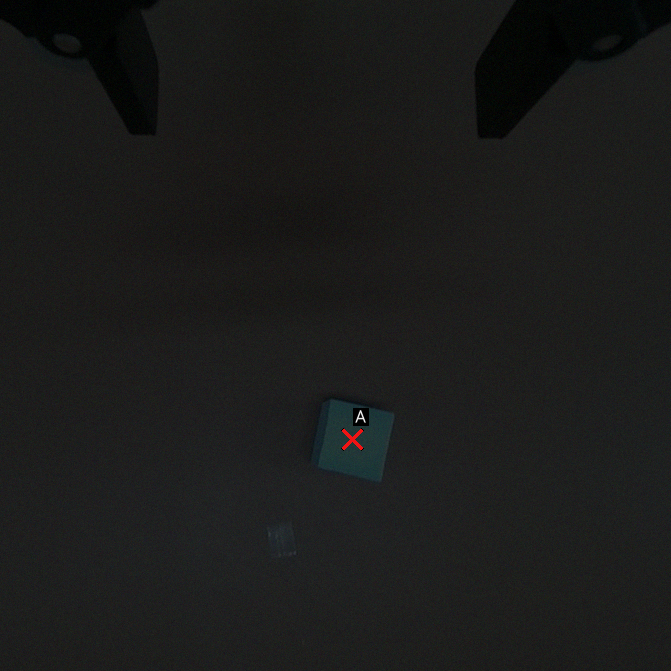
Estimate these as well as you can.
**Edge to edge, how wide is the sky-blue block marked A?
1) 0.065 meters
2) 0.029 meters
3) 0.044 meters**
1

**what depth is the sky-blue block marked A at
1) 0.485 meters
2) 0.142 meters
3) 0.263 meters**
1

